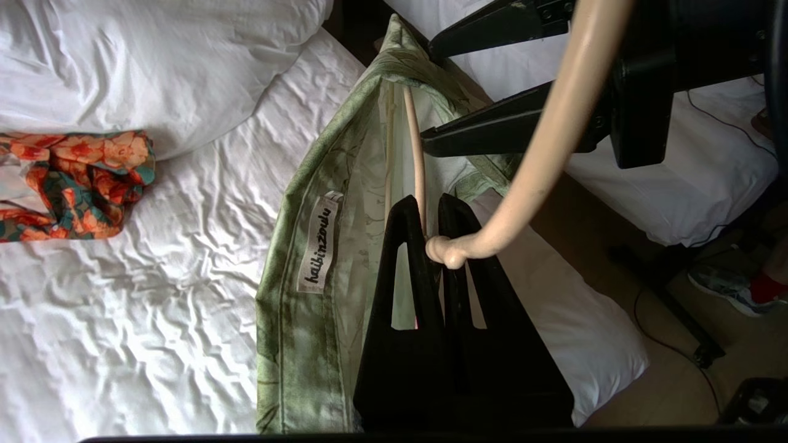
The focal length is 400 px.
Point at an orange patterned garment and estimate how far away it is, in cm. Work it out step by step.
Location: (88, 170)
Opposite edges: (76, 133), (77, 238)
Size in pixels = √((77 - 76)² + (238 - 133)²) = 105 px
Real size ≈ 22.6 cm
Distance = focal length · real size / size in pixels = 400 · 22.6 / 105 = 86.1 cm
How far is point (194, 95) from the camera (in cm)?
91.4
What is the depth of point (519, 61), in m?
1.283
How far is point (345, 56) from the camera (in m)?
1.173
